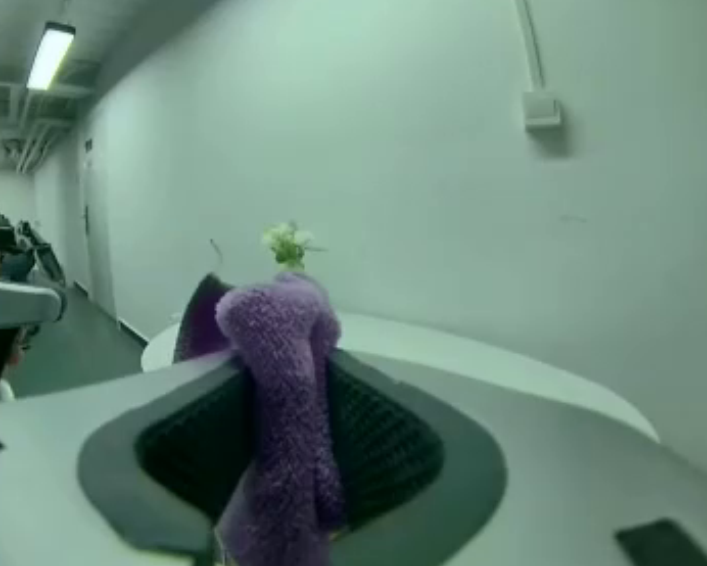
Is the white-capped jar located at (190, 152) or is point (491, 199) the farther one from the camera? not visible
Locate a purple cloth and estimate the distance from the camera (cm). (280, 430), 9.2 centimeters
